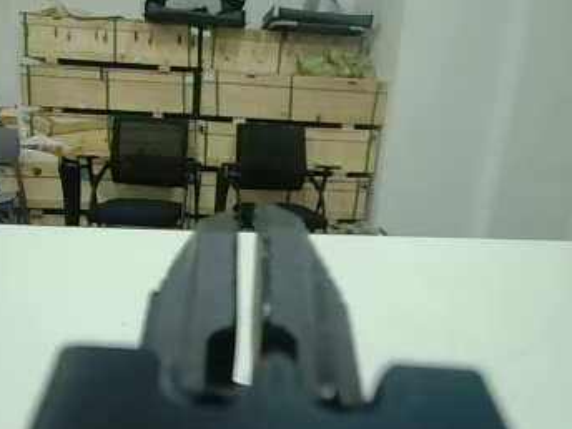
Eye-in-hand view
Point (478, 198) appears at a camera distance of three hundred eleven centimetres.
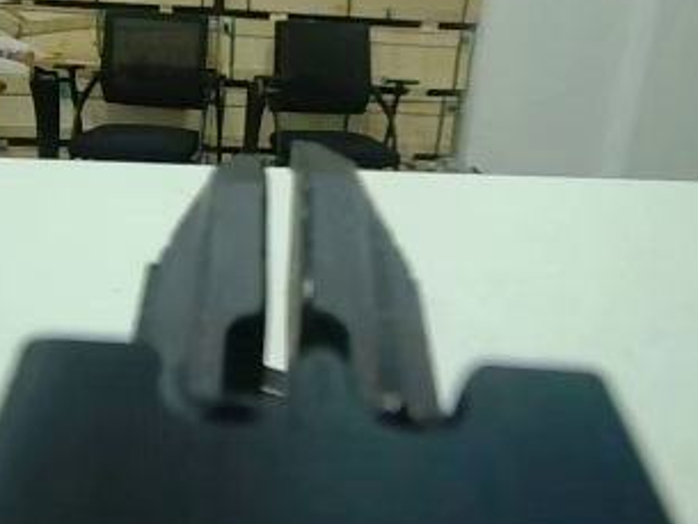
Point (612, 14) appears at a camera distance of two hundred ninety-one centimetres.
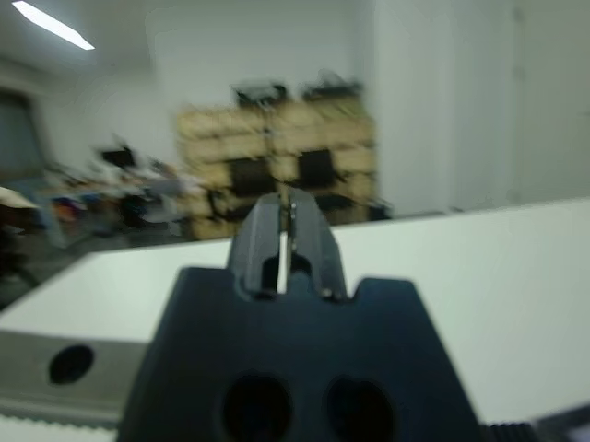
Point (189, 134) appears at a camera distance of three hundred five centimetres.
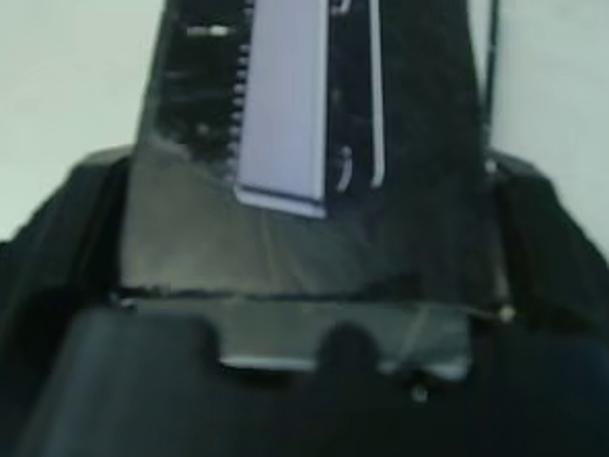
Point (1, 208) appears at a camera distance of seventeen centimetres.
